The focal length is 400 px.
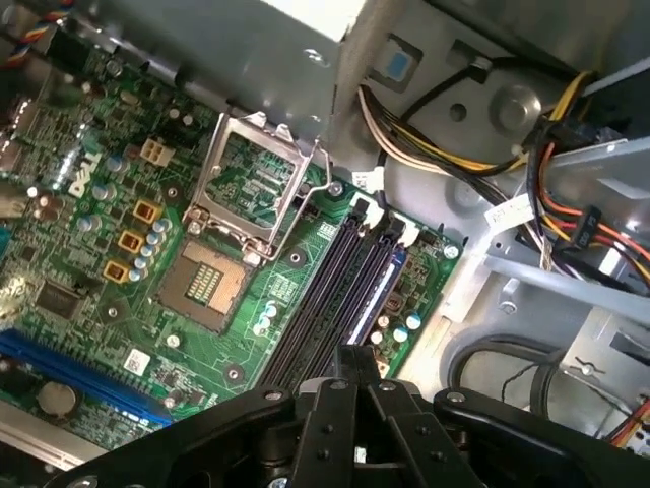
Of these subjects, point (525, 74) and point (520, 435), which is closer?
point (520, 435)

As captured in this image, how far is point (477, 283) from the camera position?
22.9 centimetres

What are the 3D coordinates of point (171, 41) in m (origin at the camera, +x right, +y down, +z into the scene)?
(-0.059, -0.079, 0.150)

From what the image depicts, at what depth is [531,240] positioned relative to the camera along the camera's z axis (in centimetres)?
21.9

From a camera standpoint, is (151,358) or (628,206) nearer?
(628,206)

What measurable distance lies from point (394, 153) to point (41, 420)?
24.7 centimetres

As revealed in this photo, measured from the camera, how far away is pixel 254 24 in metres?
0.09

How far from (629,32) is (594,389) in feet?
0.51

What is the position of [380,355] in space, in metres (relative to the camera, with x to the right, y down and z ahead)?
(0.031, 0.060, 0.225)

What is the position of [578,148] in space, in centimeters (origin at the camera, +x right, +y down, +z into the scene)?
(10.3, -4.1, 16.3)

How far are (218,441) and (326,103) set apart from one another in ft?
0.31

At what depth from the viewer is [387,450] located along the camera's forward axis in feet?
0.31

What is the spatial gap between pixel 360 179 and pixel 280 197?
49 mm

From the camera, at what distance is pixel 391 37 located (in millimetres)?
219

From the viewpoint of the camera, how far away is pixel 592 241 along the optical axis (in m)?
0.20

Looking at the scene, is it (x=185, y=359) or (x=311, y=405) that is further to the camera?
(x=185, y=359)

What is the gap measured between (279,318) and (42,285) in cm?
13.3

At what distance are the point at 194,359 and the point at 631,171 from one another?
0.22 metres

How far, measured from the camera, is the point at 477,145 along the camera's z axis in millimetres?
226

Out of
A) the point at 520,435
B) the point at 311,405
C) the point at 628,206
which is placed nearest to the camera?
the point at 520,435

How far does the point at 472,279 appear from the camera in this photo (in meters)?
0.23

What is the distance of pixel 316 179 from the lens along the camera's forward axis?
8.30 inches

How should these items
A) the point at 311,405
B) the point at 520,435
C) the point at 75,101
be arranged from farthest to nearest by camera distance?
the point at 75,101 → the point at 311,405 → the point at 520,435
